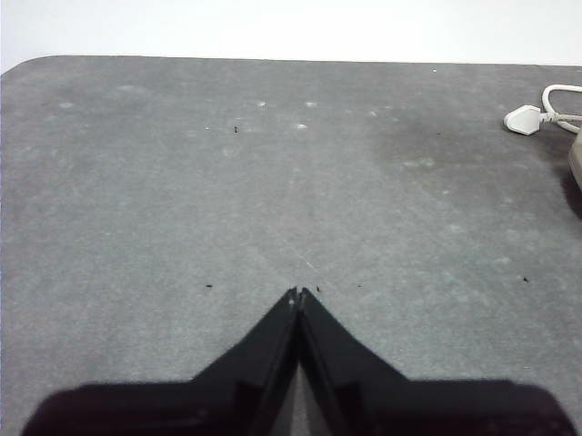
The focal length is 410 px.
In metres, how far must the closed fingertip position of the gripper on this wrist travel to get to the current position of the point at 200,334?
0.14

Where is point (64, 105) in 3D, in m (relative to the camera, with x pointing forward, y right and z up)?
(0.490, -0.276, 0.134)

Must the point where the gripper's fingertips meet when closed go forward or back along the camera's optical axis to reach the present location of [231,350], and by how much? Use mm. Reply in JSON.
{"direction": "back", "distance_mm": 32}

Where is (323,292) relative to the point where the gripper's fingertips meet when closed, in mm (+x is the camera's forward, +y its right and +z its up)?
(146, 16, -19)

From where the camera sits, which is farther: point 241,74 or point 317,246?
point 241,74

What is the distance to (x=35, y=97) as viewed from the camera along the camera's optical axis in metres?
0.51

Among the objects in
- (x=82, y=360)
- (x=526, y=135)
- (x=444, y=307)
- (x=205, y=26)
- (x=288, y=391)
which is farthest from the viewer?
(x=205, y=26)

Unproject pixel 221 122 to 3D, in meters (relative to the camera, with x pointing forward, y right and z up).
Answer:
(0.472, -0.087, 0.111)

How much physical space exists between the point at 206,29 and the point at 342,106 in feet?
0.90

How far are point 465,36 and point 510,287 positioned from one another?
0.54 meters

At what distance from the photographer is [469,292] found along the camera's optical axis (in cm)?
27.6

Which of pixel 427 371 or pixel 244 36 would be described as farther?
pixel 244 36

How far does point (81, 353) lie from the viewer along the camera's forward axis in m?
0.23

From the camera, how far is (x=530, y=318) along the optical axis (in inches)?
10.29

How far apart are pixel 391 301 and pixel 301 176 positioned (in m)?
0.16

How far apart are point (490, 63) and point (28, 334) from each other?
75.4 centimetres

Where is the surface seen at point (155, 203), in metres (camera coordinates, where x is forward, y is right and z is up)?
(0.339, -0.117, 0.013)

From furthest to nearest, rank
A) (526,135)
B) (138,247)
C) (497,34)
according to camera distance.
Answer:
1. (497,34)
2. (526,135)
3. (138,247)

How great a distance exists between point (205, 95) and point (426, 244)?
1.177 ft

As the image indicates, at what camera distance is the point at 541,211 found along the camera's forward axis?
1.174 ft

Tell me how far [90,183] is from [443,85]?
1.618 ft

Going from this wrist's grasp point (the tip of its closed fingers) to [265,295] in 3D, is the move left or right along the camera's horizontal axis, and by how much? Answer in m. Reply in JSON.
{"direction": "left", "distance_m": 0.022}

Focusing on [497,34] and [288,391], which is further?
[497,34]

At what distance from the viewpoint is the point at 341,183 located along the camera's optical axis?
37.8 centimetres

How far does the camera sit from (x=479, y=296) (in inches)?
10.78

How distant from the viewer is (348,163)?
40.7 cm

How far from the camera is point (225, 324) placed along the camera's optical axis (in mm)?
246
